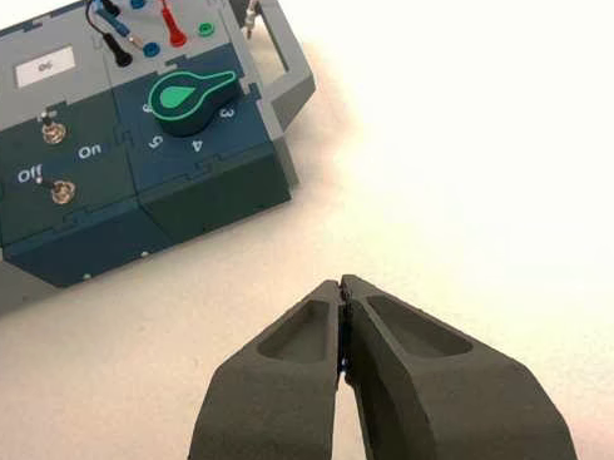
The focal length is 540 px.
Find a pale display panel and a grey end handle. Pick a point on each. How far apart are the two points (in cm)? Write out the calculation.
Pale display panel: pixel (44, 67), depth ≈ 42.7 cm
Grey end handle: pixel (287, 58), depth ≈ 39.5 cm
Offset across the image ≈ 19.7 cm
Depth offset = 42.7 − 39.5 = 3.2 cm
Total distance = √(offset across the image² + depth offset²) = √(19.7² + 3.2²) = 20.0 cm
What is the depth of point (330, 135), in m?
0.456
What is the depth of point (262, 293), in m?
0.405
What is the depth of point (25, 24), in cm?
45.0
